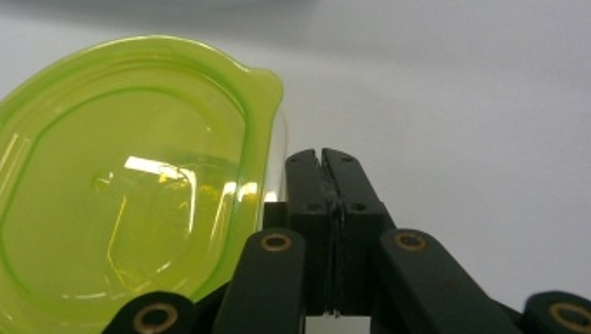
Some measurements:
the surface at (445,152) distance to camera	157 millimeters
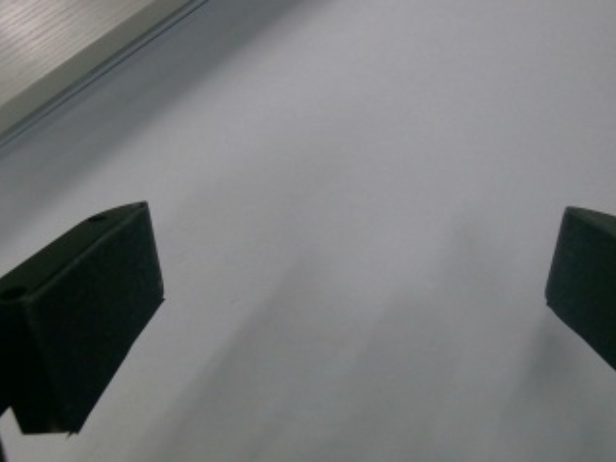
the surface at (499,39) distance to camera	174 millimeters
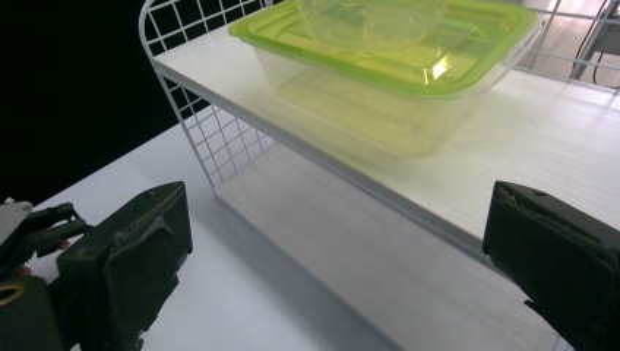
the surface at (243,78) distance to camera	255 millimeters
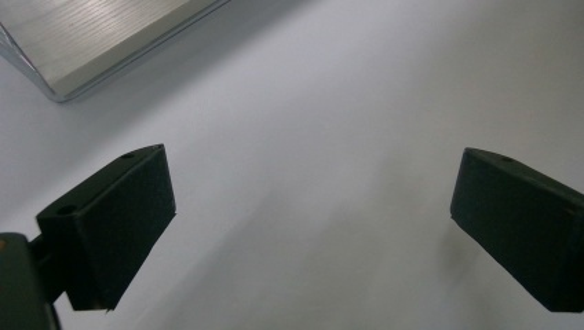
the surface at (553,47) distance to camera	167 millimeters
